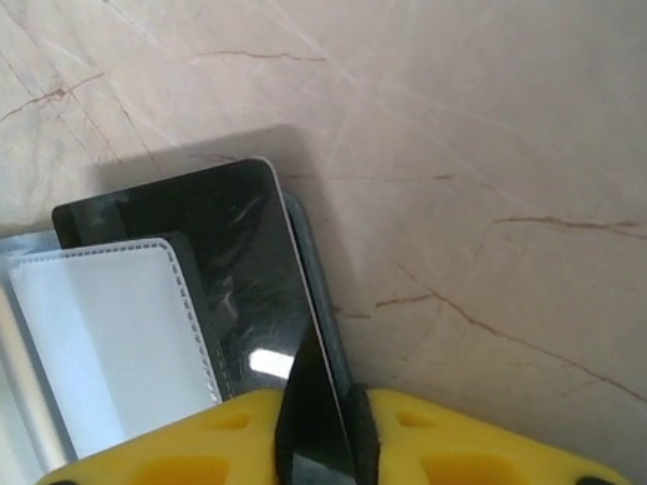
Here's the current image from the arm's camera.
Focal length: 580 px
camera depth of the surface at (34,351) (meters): 0.132
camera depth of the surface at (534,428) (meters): 0.081
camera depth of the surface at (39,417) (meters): 0.141
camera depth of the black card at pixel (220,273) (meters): 0.094
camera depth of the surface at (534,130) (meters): 0.067
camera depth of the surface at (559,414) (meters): 0.079
